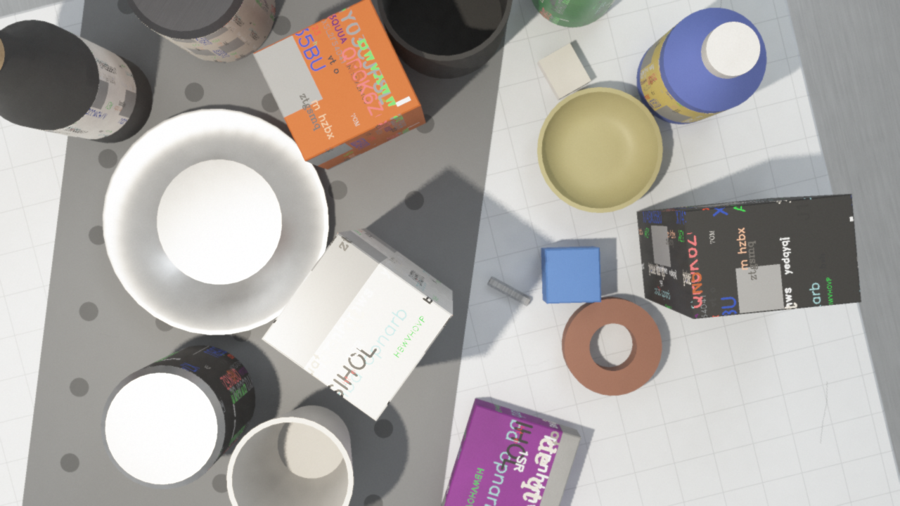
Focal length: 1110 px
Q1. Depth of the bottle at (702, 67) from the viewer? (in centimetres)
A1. The distance from the camera to the bottle at (702, 67) is 63.6 centimeters.

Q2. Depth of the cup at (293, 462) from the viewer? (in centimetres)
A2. The distance from the camera to the cup at (293, 462) is 76.1 centimeters.

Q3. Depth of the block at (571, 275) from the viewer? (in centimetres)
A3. The distance from the camera to the block at (571, 275) is 72.6 centimeters.

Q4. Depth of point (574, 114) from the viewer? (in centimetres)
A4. The distance from the camera to point (574, 114) is 74.9 centimeters.

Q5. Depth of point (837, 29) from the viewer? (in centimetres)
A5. The distance from the camera to point (837, 29) is 154.3 centimeters.

